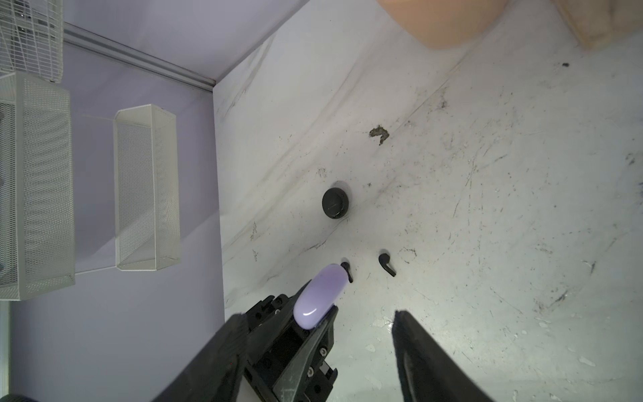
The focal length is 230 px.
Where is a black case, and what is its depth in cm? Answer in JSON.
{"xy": [335, 203], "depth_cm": 36.9}
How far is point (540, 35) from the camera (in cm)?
22.6
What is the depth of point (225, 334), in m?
0.079
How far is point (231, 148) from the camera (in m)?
0.624
